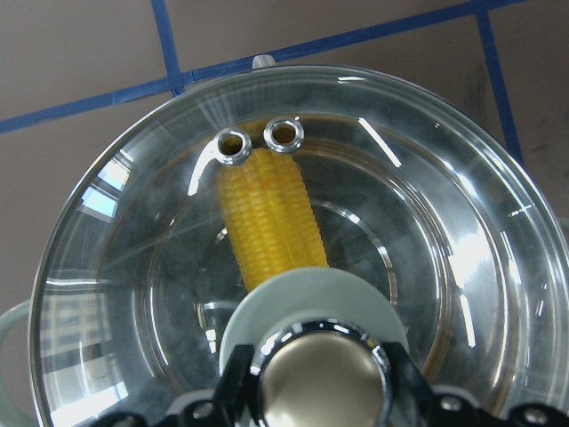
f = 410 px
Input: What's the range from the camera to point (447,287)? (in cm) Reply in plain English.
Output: It's 22.6 cm away.
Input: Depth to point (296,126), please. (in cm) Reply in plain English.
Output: The camera is 20.3 cm from point (296,126).
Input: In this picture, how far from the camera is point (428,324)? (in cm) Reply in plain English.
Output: That's 23.3 cm.
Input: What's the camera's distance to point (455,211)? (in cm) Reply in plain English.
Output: It's roughly 20.2 cm from the lens.
